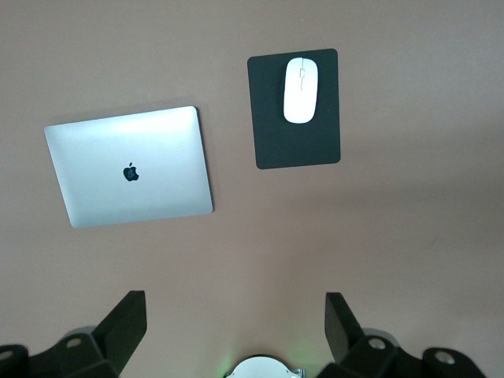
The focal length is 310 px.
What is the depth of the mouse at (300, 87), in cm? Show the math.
Actual size ≈ 11.3 cm
Edges: (299, 123), (302, 57)
Size in the image = √((302 - 299)² + (123 - 57)²) = 66 px
Depth = focal length · actual size / size in the image = 310 · 11.3 / 66 = 53.1 cm
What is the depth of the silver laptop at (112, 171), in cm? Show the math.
Actual size ≈ 30.4 cm
Edges: (58, 179), (204, 159)
Size in the image = √((204 - 58)² + (179 - 159)²) = 147 px
Depth = focal length · actual size / size in the image = 310 · 30.4 / 147 = 64.1 cm
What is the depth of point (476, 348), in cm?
68.9
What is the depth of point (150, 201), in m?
0.62
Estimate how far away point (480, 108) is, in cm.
56.5
